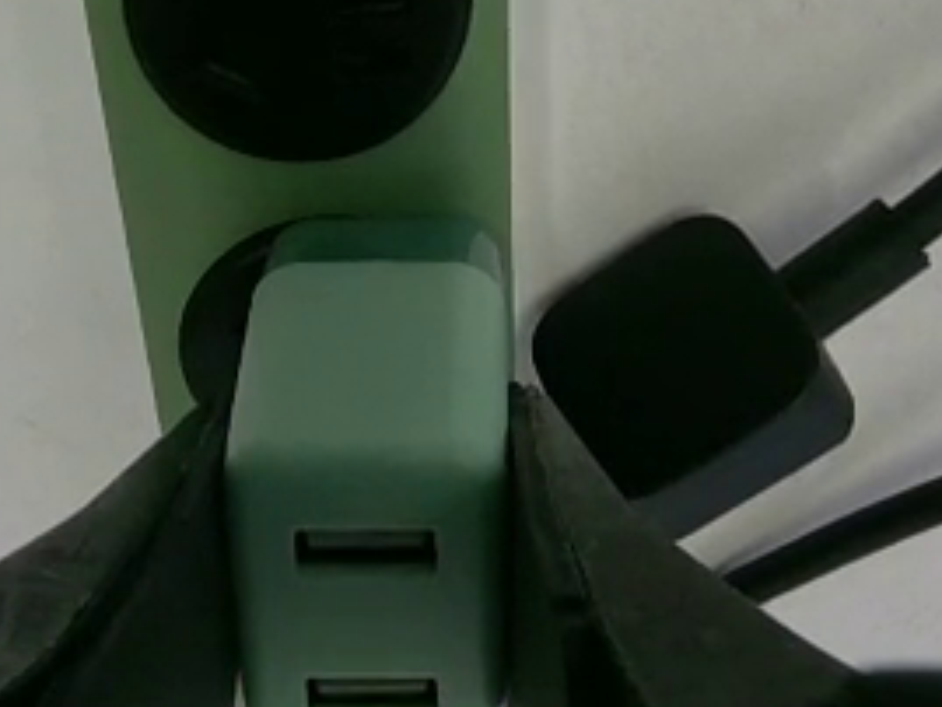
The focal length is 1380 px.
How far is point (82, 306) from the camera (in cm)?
19.8
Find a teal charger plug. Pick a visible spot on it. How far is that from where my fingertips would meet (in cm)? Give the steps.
Where the fingertips would meet: pixel (370, 419), depth ≈ 14.9 cm
Teal charger plug: pixel (372, 379), depth ≈ 12.8 cm
Forward = object depth - fingertip depth = 12.8 - 14.9 = -2.1 cm
Right of the fingertips ≈ 0.1 cm
Down from the fingertips ≈ -0.6 cm
Total distance = √(forward² + right² + down²) = √((-2.1)² + 0.1² + (-0.6)²) = 2.2 cm
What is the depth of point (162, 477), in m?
0.114
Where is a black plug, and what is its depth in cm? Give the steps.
Position in the image: (684, 362)
Edge pixels: (610, 259), (769, 486)
Size in the image = √((769 - 610)² + (486 - 259)²) = 277 px
Physical size ≈ 3.8 cm
Distance from the camera = focal length · physical size / size in the image = 1380 · 3.8 / 277 = 18.9 cm
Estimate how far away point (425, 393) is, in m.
0.127
